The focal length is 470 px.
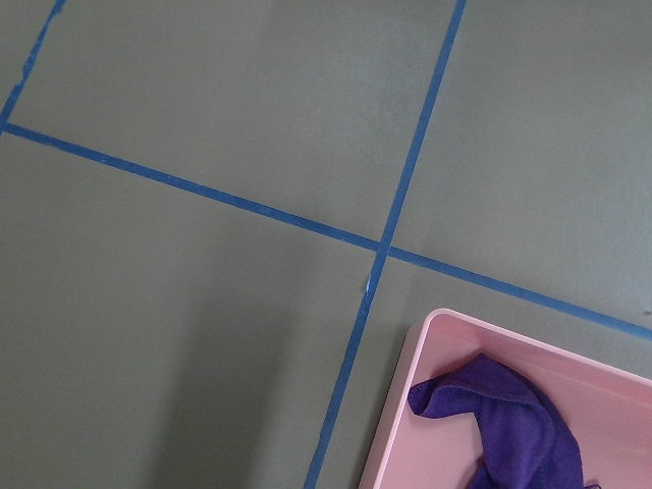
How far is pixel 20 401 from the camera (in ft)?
1.386

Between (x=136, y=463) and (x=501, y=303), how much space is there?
36.3 cm

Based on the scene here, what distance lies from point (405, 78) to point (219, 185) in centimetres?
21.9

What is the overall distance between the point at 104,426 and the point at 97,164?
0.246 metres

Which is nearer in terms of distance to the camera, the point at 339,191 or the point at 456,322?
the point at 456,322

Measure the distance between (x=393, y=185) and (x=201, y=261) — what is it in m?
0.200

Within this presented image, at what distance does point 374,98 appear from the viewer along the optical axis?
0.479 metres

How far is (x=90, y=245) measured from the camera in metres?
0.448

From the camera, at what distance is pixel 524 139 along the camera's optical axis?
0.475 m

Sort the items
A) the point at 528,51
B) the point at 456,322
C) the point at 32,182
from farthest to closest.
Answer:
the point at 528,51 → the point at 32,182 → the point at 456,322

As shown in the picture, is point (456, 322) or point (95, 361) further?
point (95, 361)

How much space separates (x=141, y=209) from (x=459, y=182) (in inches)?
12.29

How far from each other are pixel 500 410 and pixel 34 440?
16.21 inches

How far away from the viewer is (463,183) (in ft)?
1.528

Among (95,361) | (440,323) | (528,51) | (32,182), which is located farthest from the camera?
(528,51)

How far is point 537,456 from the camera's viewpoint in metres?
0.391

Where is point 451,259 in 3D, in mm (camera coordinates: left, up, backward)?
(-120, -16, -453)

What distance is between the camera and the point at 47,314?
43.6cm

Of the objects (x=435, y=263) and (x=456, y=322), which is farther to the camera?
(x=435, y=263)

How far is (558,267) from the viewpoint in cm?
45.3

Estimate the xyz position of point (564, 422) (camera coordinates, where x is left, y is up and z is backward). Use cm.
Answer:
(-21.0, -15.8, -41.5)

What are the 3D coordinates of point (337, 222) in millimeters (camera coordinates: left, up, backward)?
(-10, 20, -457)

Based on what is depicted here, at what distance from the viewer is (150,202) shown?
1.497 ft
